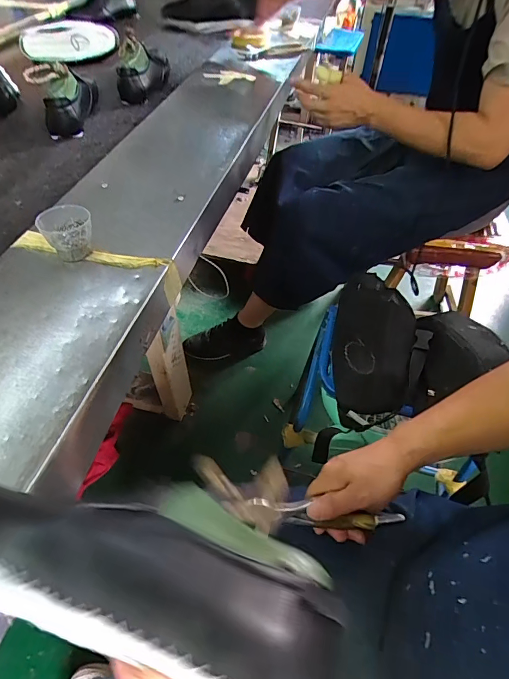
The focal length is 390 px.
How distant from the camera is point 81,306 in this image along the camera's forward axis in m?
0.465

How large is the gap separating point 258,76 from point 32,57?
27.70 inches

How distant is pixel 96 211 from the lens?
60.1 cm

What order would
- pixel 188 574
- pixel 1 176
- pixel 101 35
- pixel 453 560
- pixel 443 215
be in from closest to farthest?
1. pixel 188 574
2. pixel 453 560
3. pixel 1 176
4. pixel 443 215
5. pixel 101 35

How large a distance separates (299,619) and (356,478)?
0.237m

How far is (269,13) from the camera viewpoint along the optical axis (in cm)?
115.3

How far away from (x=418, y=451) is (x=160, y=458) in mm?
775

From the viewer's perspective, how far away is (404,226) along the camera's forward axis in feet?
3.022

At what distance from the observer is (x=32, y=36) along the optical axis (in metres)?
1.107

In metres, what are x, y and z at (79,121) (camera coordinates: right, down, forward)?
(-0.369, -0.456, 0.838)

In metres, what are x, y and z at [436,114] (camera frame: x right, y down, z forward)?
(0.339, -0.416, 0.750)

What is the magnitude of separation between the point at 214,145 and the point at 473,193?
0.560 meters

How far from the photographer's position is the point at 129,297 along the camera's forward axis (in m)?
0.475

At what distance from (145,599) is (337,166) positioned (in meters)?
0.986

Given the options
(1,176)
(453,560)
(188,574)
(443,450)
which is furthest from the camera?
(1,176)

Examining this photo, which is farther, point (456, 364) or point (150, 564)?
point (456, 364)

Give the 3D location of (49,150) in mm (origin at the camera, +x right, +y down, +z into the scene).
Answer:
(-413, -378, 797)

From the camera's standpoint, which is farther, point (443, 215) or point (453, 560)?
point (443, 215)

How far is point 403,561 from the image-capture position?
394 millimetres

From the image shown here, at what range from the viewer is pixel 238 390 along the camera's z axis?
3.974ft

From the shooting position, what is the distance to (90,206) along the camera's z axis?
1.985 feet

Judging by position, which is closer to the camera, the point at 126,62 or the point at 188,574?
the point at 188,574

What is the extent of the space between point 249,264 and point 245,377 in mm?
459
